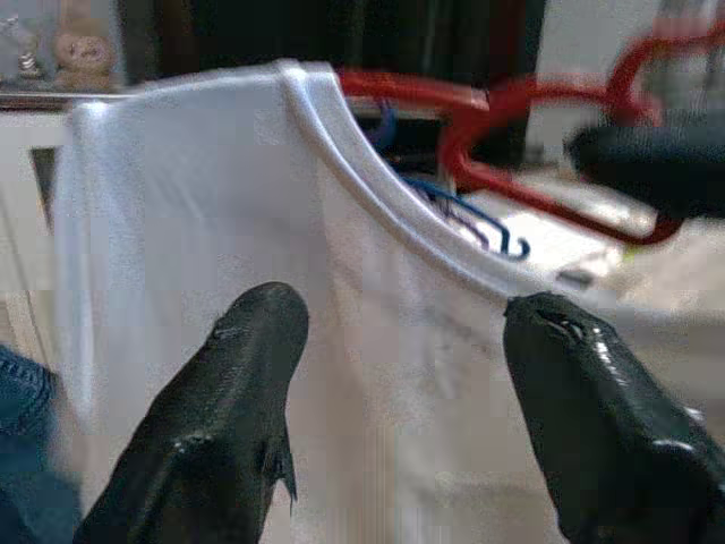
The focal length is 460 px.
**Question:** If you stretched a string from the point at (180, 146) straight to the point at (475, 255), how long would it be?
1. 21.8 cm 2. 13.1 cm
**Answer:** 2

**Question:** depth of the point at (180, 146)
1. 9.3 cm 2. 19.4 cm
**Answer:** 2

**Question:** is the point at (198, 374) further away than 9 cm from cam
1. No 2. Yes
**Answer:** 1

